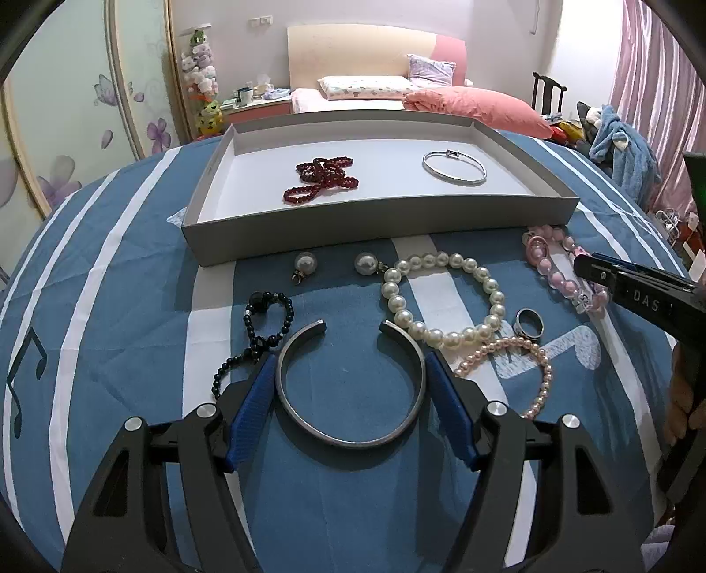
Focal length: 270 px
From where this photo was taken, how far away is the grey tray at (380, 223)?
Approximately 0.160 meters.
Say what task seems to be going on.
Jewellery seems to be being picked up and put into the grey box.
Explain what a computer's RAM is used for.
RAM temporarily holds the data and programs that a computer is currently using so the processor can reach them quickly.
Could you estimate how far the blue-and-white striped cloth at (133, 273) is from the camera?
Approximately 0.153 meters.
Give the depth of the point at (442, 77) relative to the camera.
Approximately 1.593 meters.
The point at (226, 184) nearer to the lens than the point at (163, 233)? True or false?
False.
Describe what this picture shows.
A gripper is at a silver-coloured open bangle among beaded bracelets, pearl-like pieces and a ring on a blue-and-white striped surface, with a grey box holding more jewellery and a bed behind.
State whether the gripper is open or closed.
Partly open, around a bangle
